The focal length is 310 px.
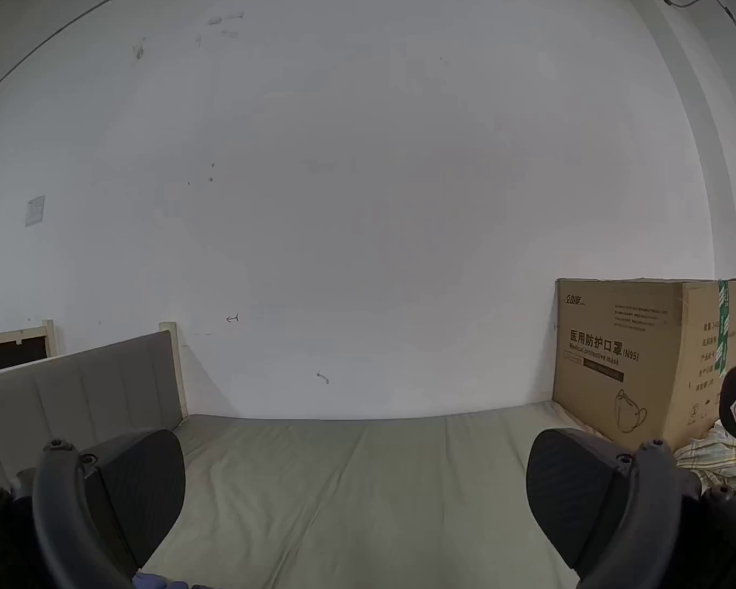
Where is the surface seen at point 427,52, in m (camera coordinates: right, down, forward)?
(0.263, -1.011, 1.018)

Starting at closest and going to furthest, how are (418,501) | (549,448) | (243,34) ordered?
(549,448) → (418,501) → (243,34)

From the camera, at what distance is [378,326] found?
1.067 metres

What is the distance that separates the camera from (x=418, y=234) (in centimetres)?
105.4

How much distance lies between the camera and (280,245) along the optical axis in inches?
41.38

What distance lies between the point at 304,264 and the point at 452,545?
0.926 metres

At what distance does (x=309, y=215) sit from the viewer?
1048mm

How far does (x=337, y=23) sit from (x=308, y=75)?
1.098 ft

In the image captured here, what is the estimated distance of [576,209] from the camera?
105.1 centimetres

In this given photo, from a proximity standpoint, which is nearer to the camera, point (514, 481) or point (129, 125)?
point (514, 481)

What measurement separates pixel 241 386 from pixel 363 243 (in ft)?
2.300

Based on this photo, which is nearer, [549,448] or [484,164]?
[549,448]

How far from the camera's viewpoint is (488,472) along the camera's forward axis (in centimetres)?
68.2

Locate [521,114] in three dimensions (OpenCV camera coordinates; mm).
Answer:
(638, -732, 1031)

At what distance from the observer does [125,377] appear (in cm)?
71.9

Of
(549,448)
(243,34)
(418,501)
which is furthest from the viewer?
(243,34)

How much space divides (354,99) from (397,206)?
18.20 inches

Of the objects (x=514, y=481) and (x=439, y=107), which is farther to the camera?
(x=439, y=107)

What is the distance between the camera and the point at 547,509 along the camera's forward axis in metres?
0.066

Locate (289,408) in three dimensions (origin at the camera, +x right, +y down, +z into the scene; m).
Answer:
(-0.291, 0.427, 1.076)

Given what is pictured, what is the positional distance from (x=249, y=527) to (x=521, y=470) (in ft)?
2.170

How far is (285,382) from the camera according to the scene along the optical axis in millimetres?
1072

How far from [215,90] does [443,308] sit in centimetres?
129.0
